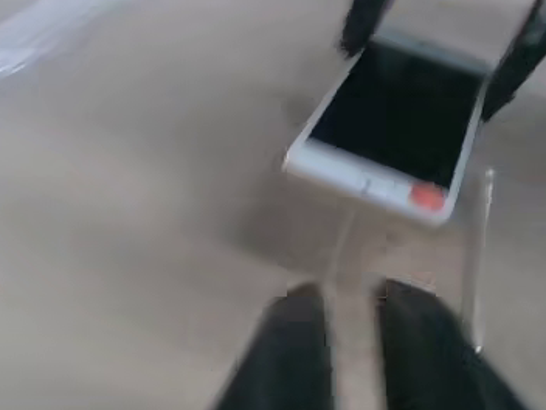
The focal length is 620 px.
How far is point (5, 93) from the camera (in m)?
0.257
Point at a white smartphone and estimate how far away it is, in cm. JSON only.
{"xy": [388, 138], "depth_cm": 22.3}
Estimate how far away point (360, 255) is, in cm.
22.6
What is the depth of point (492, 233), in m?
0.246
